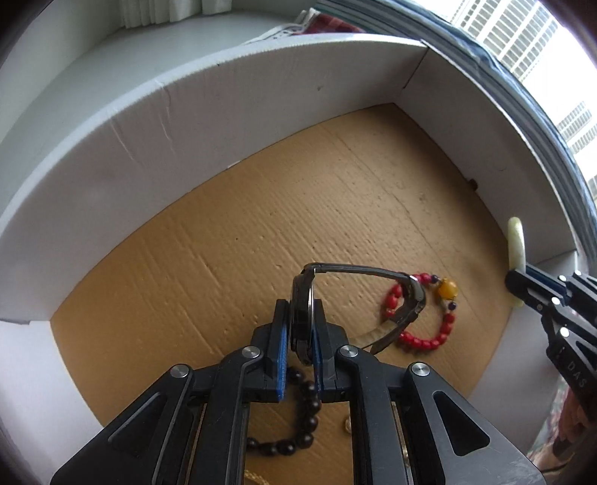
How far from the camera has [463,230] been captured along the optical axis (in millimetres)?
197

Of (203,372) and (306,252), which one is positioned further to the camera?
(306,252)

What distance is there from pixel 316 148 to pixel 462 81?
18.6 centimetres

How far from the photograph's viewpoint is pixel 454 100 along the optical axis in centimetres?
17.8

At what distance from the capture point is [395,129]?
8.80 inches

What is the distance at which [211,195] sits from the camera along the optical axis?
163 millimetres

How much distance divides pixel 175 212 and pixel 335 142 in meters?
0.15

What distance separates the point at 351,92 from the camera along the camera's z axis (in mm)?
183

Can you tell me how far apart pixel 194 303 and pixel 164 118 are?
11.2 centimetres

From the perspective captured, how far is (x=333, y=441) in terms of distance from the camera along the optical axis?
4.67 inches

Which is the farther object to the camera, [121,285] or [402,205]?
[402,205]

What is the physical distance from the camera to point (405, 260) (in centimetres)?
17.3

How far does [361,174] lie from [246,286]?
13.3 centimetres

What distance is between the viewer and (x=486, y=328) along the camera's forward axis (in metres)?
0.17

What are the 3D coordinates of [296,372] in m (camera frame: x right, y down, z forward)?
(-0.001, 0.080, 0.127)

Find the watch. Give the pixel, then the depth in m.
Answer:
(303, 317), 0.101 m

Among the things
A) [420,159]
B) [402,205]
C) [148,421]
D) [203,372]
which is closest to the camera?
[148,421]

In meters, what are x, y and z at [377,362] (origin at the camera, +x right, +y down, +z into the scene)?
(0.027, 0.041, 0.068)
